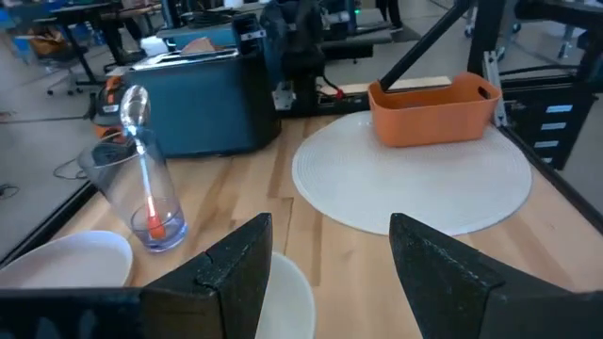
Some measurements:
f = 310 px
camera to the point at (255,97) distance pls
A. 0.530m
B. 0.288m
A. 0.530m
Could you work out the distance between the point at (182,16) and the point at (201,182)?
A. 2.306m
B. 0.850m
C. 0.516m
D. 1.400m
B. 0.850m
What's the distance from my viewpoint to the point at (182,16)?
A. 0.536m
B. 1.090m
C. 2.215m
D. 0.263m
B. 1.090m
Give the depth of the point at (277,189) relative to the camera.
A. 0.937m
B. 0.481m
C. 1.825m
B. 0.481m
